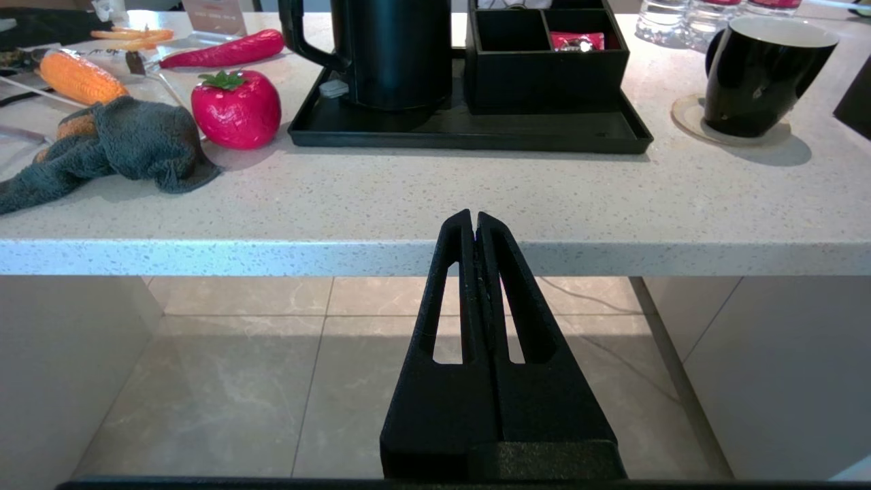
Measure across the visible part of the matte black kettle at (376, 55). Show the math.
Actual size: about 16.6 cm
Edges: (300, 55), (450, 55)
Apparent size = 450 - 300 = 150 px
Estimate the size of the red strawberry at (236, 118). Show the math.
Actual size: about 7.0 cm
Edges: (236, 71), (236, 148)
Apparent size = 148 - 71 = 77 px
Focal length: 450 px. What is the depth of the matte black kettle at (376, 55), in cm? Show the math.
Depth = focal length * actual size / apparent size = 450 * 16.6 / 150 = 49.8 cm
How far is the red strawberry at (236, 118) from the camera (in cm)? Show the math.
Depth = focal length * actual size / apparent size = 450 * 7.0 / 77 = 40.9 cm
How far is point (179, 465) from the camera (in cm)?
113.0
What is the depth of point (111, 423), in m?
1.22
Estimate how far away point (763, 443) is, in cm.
90.2
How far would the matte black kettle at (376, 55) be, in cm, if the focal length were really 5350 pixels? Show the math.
Depth = focal length * actual size / apparent size = 5350 * 16.6 / 150 = 592.1 cm
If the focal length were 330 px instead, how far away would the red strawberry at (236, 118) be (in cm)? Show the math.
Depth = focal length * actual size / apparent size = 330 * 7.0 / 77 = 30.0 cm
